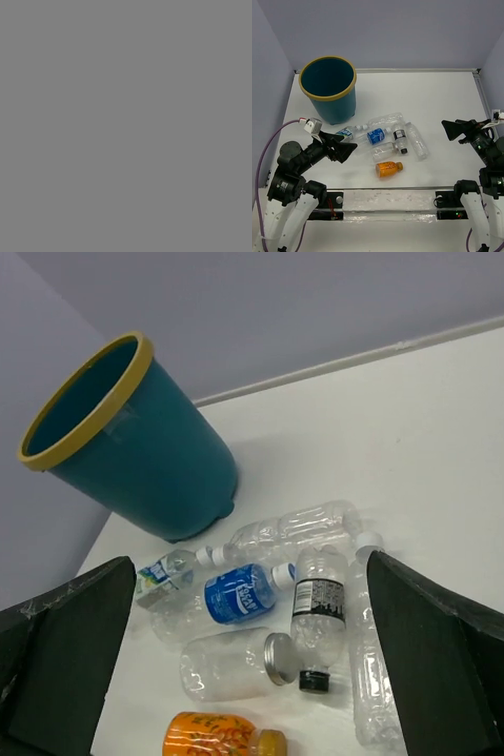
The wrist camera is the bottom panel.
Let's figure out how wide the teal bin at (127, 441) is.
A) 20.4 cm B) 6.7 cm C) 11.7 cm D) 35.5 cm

A)

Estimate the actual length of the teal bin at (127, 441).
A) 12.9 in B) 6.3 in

A)

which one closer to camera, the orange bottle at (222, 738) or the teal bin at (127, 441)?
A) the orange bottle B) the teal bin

A)

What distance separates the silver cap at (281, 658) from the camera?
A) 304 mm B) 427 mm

B)

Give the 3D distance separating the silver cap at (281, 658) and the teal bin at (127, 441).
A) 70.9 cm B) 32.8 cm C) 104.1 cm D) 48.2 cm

B)

